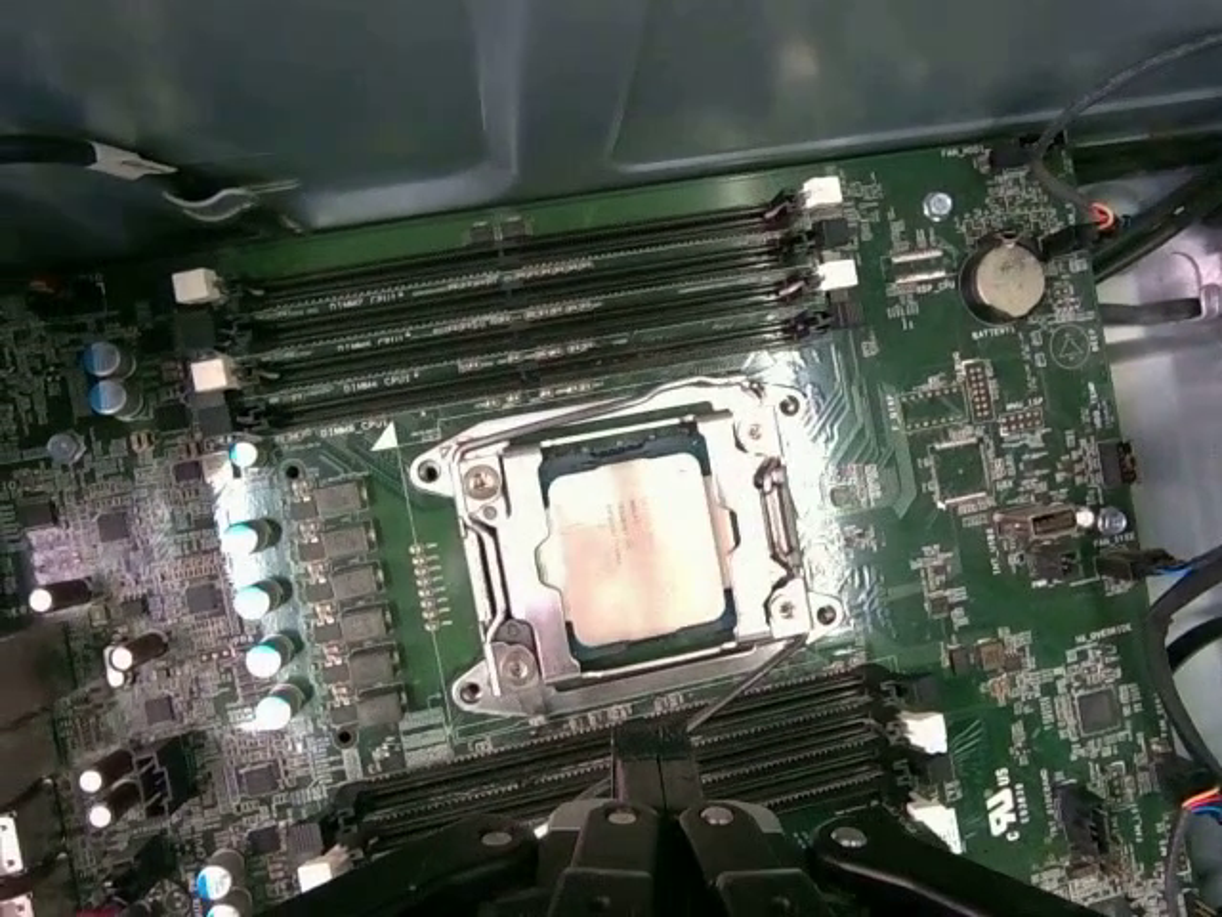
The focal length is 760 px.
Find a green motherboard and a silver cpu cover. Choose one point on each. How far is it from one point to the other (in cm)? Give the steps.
Green motherboard: at (892, 306), depth ≈ 20.4 cm
Silver cpu cover: at (604, 545), depth ≈ 18.5 cm
Gap across the image ≈ 10.0 cm
Depth gap = 20.4 − 18.5 = 1.9 cm
Straight-line distance = √(gap across the image² + depth gap²) = √(10.0² + 1.9²) = 10.2 cm
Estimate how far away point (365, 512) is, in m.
0.19
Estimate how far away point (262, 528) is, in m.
0.18
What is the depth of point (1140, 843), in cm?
21.3
